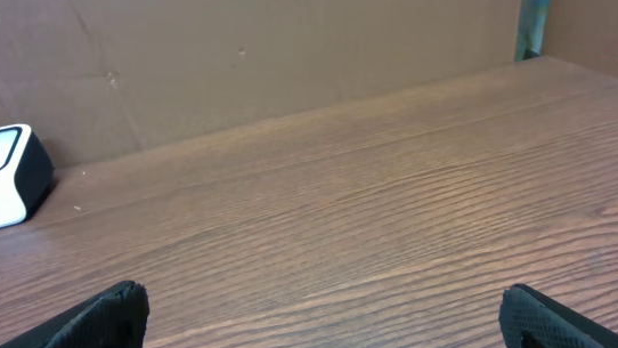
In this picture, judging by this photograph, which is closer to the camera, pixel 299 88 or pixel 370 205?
pixel 370 205

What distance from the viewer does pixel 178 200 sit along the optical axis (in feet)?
1.50

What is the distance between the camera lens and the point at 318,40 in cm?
56.9

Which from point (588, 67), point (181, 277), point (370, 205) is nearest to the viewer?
point (181, 277)

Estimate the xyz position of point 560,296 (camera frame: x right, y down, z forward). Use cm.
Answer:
(18.1, 8.8, 25.8)

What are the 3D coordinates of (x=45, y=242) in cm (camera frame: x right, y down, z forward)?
(-29.7, 7.7, 43.0)

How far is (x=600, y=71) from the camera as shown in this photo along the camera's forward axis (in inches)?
21.70

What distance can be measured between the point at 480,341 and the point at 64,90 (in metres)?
0.60

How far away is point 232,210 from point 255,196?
0.03m

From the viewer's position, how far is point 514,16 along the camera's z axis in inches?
23.78

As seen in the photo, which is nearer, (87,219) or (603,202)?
(603,202)

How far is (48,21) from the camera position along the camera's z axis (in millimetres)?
497

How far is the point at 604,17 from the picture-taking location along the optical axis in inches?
20.51

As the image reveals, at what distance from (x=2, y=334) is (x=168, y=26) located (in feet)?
1.31

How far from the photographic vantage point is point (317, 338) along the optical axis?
0.27 metres

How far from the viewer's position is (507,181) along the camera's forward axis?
0.37 m

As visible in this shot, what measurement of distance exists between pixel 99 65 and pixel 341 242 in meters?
0.44

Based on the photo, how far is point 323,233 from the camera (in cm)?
36.0

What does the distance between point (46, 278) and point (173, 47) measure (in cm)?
33.6

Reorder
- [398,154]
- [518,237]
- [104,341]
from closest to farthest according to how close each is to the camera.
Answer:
[104,341]
[518,237]
[398,154]

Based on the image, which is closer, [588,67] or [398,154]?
[398,154]

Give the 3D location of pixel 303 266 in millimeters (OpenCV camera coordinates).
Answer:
(-4, 81, 328)

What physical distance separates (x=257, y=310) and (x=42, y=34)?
18.84 inches
